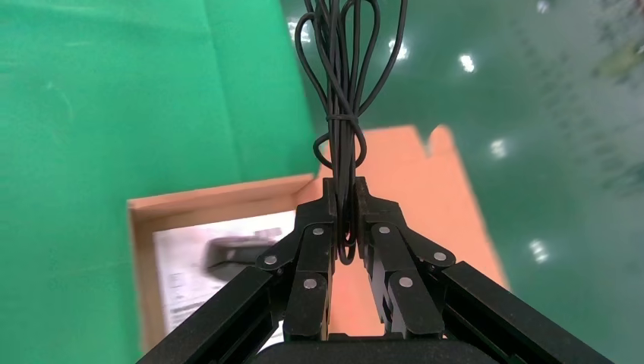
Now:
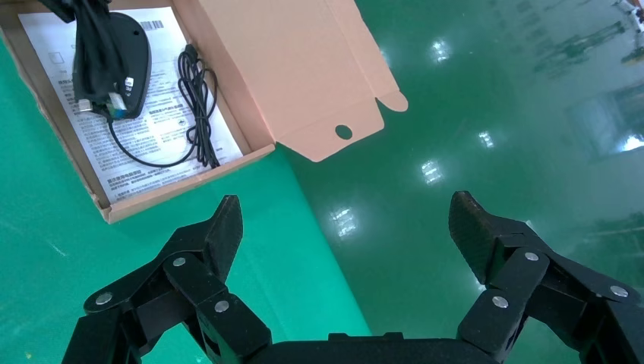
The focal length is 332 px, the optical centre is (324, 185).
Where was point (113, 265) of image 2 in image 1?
out of view
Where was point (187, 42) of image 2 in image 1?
hidden
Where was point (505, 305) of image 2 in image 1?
on the gripper
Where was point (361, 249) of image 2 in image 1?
out of view
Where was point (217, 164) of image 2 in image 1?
out of view
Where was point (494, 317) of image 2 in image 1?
on the gripper
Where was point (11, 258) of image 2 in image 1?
out of view
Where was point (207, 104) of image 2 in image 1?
hidden
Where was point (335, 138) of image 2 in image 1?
out of view
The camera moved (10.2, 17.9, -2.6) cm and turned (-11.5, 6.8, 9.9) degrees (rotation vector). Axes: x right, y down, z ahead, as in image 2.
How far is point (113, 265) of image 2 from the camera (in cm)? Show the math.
In image 1: out of view, so can't triangulate
Estimated depth ~ 30.3 cm
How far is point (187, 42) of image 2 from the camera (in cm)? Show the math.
In image 1: hidden, so can't triangulate
Estimated depth ~ 39.5 cm
